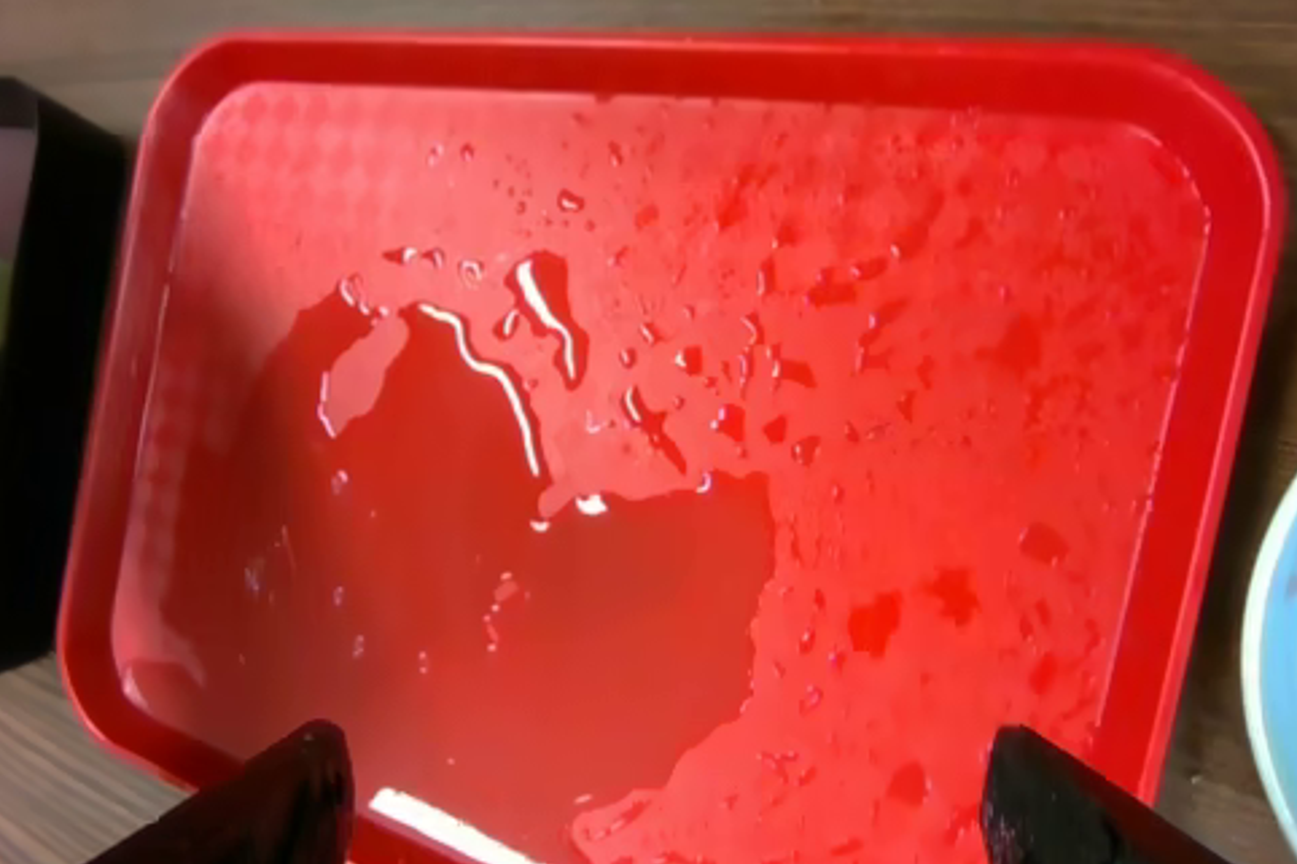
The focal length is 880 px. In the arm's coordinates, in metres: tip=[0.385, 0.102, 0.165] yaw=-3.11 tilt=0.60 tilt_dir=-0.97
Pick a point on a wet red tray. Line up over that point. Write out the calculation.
Wet red tray: pixel (894, 367)
Where the gripper would land: (874, 601)
Offset right in the picture ≈ 0.006 m
Offset up in the picture ≈ 0.069 m
Picture right, in the arm's axes = (cos(yaw), sin(yaw)) = (cos(-3.11), sin(-3.11)) = (-1.000, -0.032)
Picture up, in the arm's axes = (-sin(yaw), cos(yaw)) = (0.032, -1.000)
Move = offset right × picture right + offset up × picture up = 0.006 × (-1.000, -0.032) + 0.069 × (0.032, -1.000) = (-0.004, -0.069) m
New position = tip + move = (0.385, 0.102) + (-0.004, -0.069) = (0.381, 0.033) m
Length of the move = √((-0.004)² + (-0.069)²) = 0.069 m
Already lined up (within 0.02 m)? 0.069 ≥ 0.02, so no
